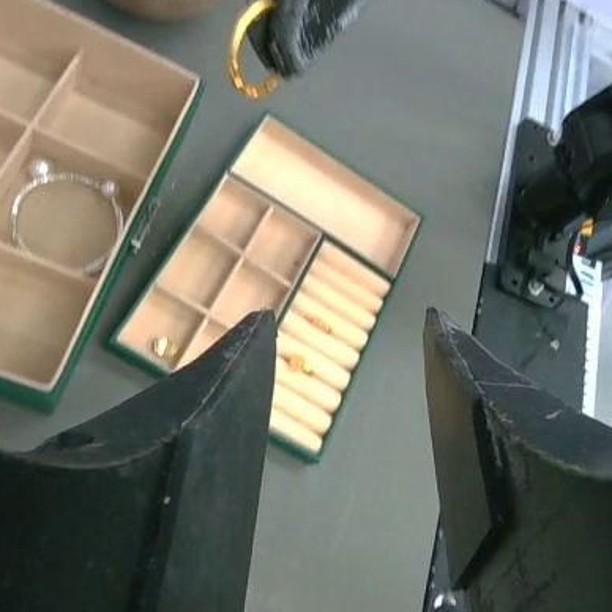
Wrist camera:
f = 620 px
> Say whether the green box seen at (294,237) is less than 18 centimetres from the pincer tips.
Nope.
